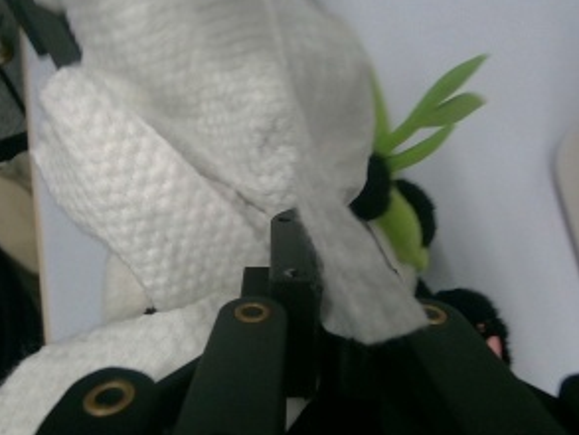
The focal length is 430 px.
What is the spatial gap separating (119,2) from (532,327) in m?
0.245

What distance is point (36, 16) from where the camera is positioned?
0.464ft

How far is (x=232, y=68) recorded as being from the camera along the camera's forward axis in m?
0.130

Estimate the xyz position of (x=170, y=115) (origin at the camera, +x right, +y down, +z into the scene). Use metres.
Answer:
(-0.038, -0.033, 0.136)

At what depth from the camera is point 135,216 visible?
0.413 feet

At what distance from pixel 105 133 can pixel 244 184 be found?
43 mm

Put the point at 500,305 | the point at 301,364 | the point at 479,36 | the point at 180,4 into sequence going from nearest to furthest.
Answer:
the point at 301,364 → the point at 180,4 → the point at 500,305 → the point at 479,36

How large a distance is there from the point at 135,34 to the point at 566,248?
24.6 centimetres

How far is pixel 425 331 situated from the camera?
0.070 m

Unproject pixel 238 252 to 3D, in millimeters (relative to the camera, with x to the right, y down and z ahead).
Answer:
(-16, 10, 129)

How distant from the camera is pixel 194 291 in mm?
134

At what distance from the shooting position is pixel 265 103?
12.7 cm

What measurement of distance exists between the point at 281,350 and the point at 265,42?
9.2cm

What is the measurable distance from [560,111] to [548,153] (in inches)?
1.18

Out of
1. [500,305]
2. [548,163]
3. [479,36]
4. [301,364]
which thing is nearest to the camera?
[301,364]

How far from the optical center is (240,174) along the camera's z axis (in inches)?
5.26

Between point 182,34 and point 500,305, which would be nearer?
point 182,34

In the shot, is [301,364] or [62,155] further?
[62,155]

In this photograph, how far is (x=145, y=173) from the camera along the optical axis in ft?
0.405

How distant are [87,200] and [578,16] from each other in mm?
325

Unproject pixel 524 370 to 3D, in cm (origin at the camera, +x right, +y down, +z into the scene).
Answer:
(12.3, 8.0, 23.0)

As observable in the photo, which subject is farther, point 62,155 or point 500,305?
point 500,305

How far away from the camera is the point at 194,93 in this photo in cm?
13.4
